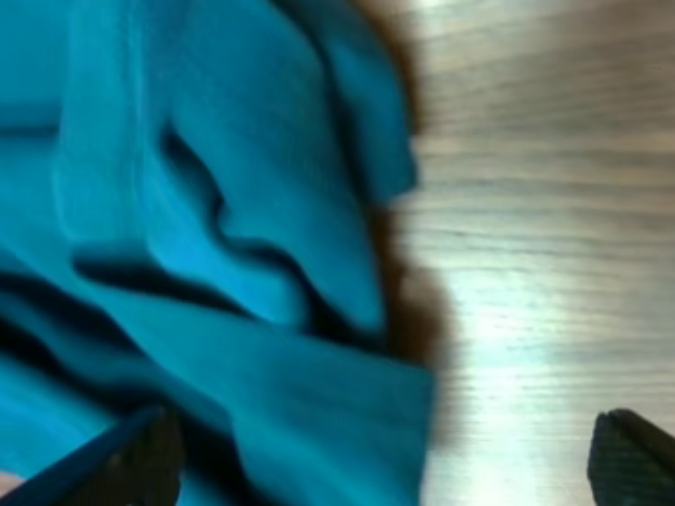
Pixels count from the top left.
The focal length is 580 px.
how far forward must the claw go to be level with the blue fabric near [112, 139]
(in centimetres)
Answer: The blue fabric near [112, 139] is 7.1 centimetres ahead.
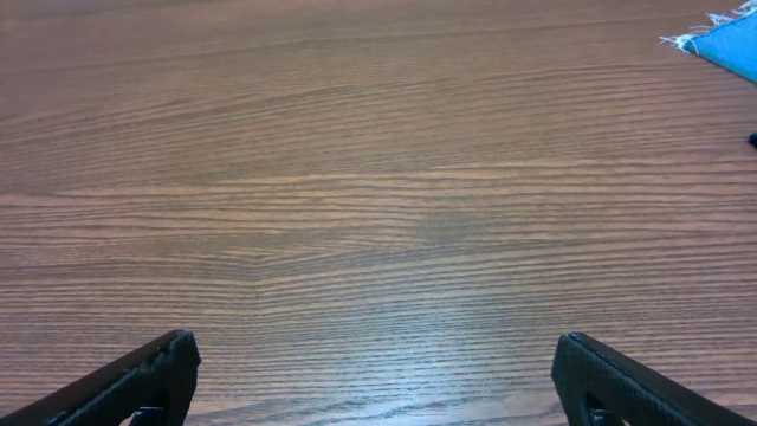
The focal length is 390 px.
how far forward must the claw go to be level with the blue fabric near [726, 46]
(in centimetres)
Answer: The blue fabric near [726, 46] is 31.0 centimetres ahead.
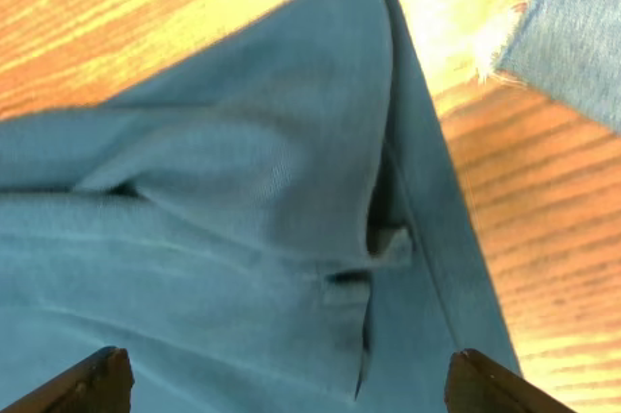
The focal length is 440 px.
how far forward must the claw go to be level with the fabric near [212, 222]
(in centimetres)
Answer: The fabric near [212, 222] is 11.6 centimetres ahead.
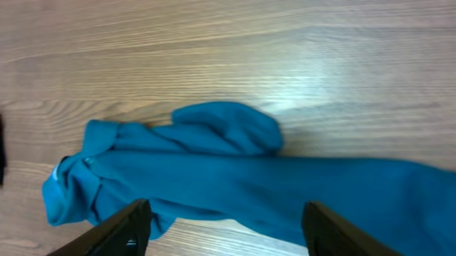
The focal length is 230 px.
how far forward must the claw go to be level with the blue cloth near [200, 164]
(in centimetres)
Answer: The blue cloth near [200, 164] is 19.4 centimetres ahead.
